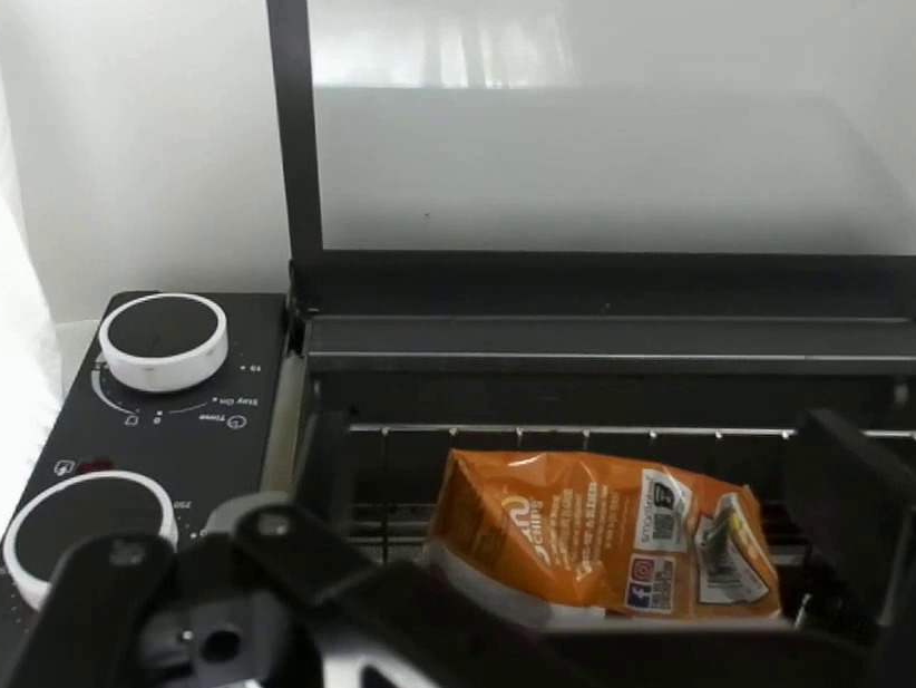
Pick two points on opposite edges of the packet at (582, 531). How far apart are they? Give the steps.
True span ≈ 11.7 cm
Endpoints: (435, 510), (770, 558)
Span in pixels = √((770 - 435)² + (558 - 510)²) = 338 px
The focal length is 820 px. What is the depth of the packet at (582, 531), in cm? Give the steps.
Depth = focal length × true span / span in pixels = 820 × 11.7 / 338 = 28.4 cm
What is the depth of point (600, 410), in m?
0.333
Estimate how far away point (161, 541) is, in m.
0.112
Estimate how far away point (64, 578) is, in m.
0.103
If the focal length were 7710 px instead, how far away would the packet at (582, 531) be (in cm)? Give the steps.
Depth = focal length × true span / span in pixels = 7710 × 11.7 / 338 = 266.9 cm
